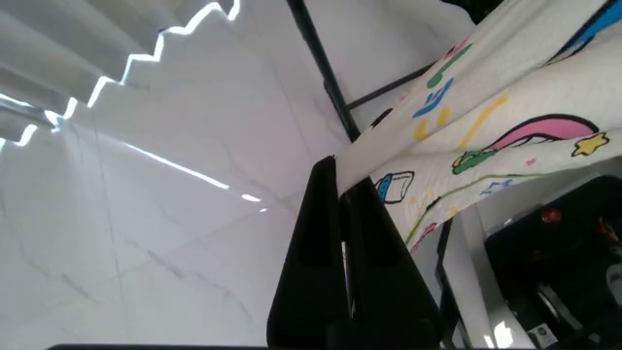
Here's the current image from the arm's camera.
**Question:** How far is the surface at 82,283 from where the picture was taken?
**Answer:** 113.4 cm

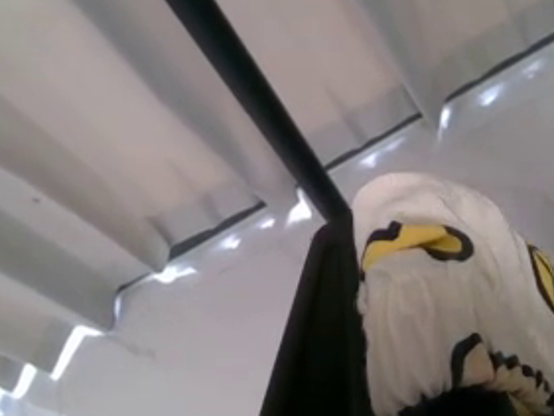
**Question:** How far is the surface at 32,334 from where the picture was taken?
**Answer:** 158.1 cm

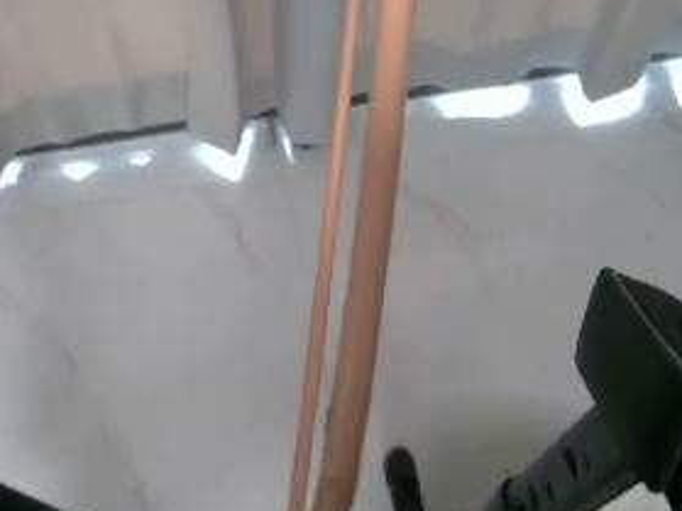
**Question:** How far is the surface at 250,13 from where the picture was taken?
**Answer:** 108.7 cm

